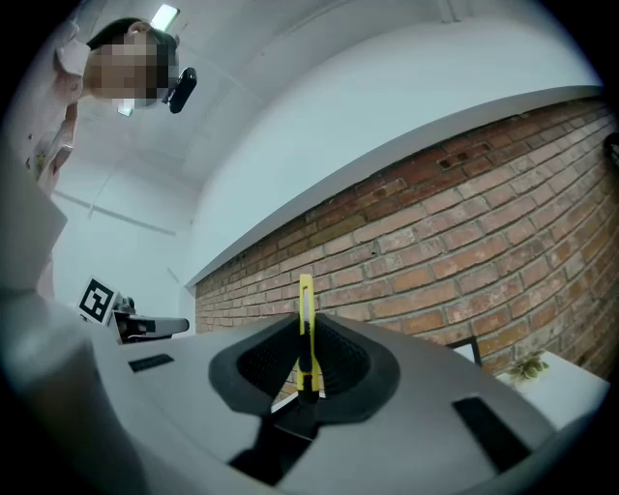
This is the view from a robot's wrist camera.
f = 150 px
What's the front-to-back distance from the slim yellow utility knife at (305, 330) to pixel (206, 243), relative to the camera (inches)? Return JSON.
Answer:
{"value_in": 36.9}
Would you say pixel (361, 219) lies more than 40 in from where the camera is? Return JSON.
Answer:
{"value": false}
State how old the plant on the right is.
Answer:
I can't tell the plant's age from a photo.
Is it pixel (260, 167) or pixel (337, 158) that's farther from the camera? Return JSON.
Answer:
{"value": "pixel (260, 167)"}
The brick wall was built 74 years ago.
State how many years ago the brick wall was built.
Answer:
74 years ago
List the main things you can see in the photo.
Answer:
There is a gripper holding a slim object, a brick wall, a person with a blurred face, a small plant and a black-and-white square marker.
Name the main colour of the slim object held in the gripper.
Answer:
Yellow, with some black
